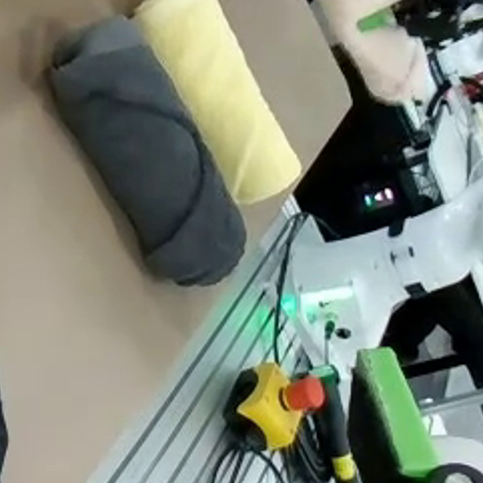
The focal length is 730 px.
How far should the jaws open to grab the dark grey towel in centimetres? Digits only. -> 7.5
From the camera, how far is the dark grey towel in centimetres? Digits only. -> 49.6
